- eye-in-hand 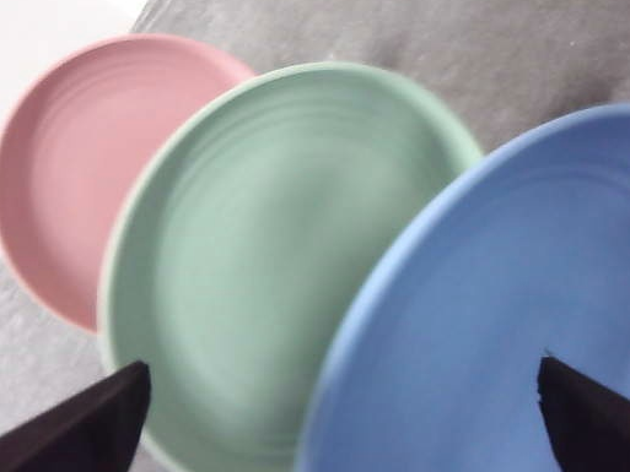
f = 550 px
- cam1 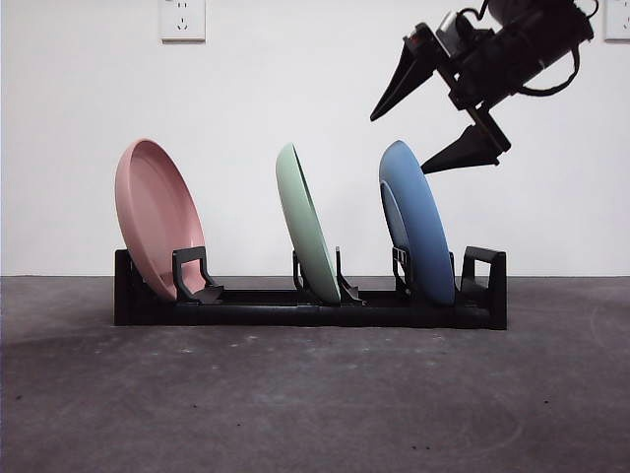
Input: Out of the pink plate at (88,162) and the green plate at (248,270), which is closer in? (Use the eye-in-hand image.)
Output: the green plate
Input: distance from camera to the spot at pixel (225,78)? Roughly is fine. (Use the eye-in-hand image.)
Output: around 15in
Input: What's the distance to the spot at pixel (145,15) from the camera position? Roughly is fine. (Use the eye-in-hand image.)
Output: around 32in
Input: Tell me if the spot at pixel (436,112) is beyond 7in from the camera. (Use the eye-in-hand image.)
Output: yes
